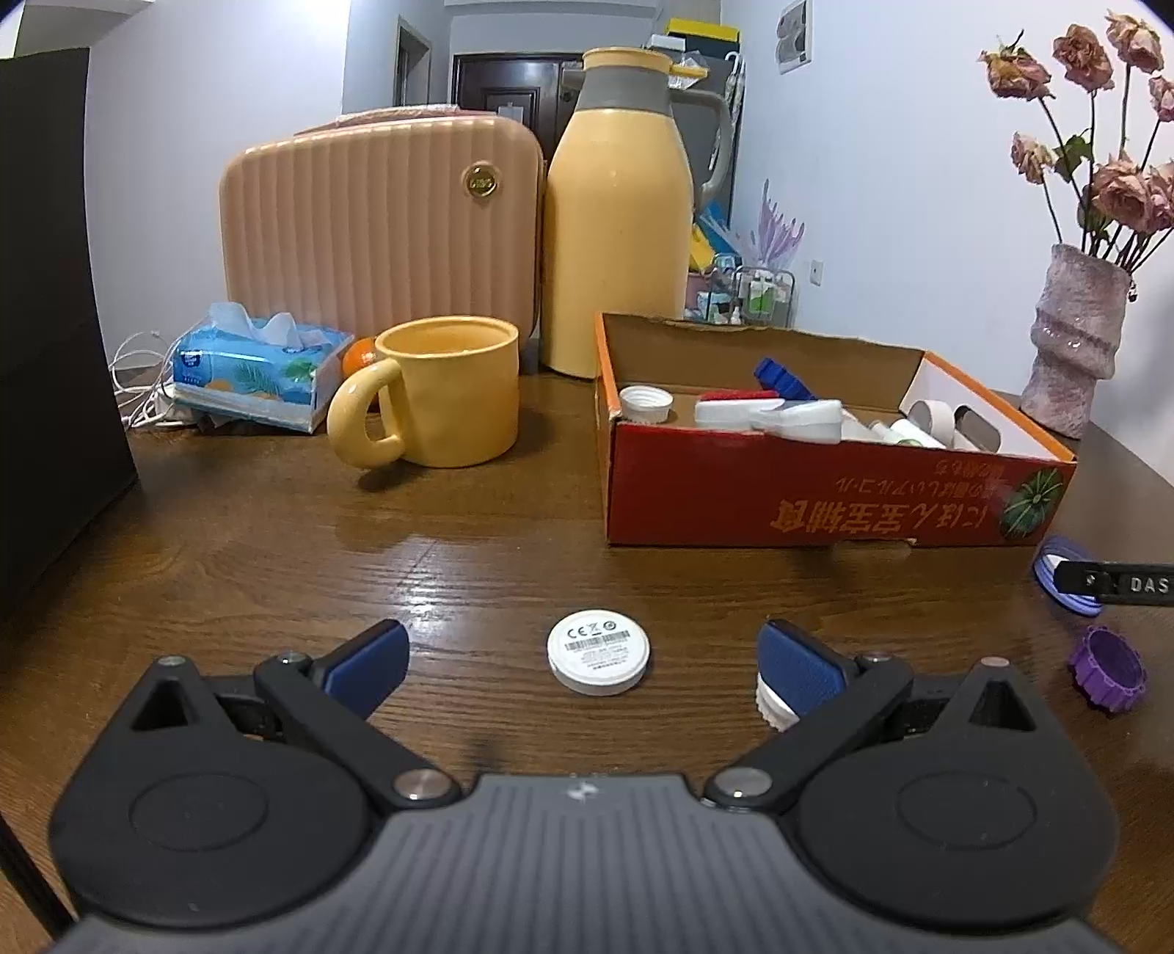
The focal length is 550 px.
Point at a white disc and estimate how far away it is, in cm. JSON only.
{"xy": [599, 652], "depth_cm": 21.0}
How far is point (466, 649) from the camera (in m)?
0.220
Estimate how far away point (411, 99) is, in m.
3.065
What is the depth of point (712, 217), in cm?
231.9
